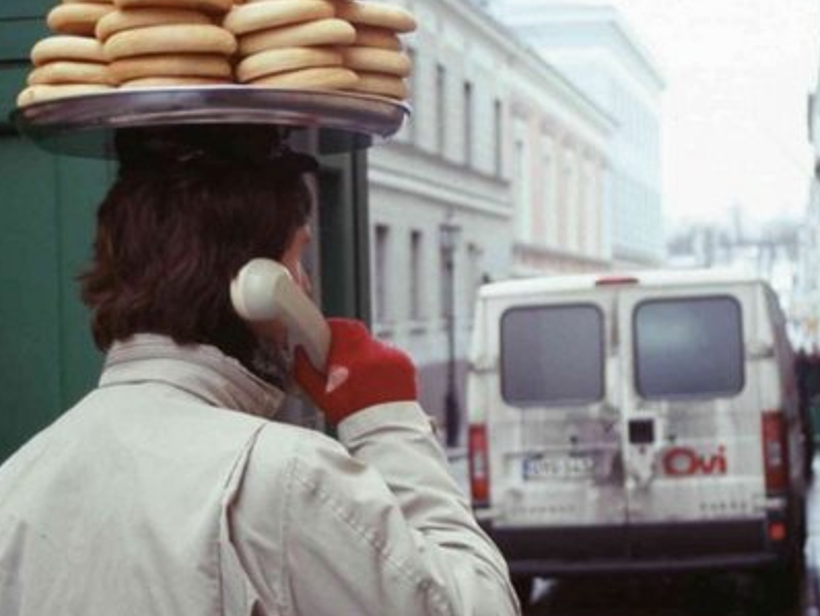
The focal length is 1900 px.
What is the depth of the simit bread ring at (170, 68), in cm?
278.9
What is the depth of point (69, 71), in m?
2.832
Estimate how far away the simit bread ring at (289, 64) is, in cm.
275.2
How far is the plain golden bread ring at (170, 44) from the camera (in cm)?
279.5
